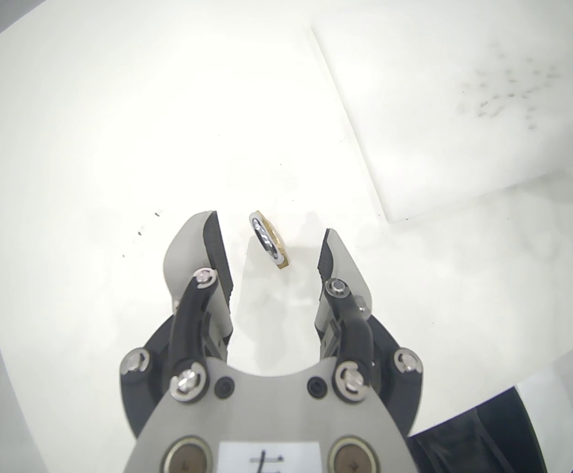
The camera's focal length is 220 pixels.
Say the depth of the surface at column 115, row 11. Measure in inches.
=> 8.4 in
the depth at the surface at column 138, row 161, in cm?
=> 20.1 cm
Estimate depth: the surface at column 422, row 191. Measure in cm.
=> 18.6 cm
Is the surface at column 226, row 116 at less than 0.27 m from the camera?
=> Yes
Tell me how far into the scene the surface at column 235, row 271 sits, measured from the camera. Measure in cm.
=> 19.0 cm
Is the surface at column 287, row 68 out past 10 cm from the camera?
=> Yes
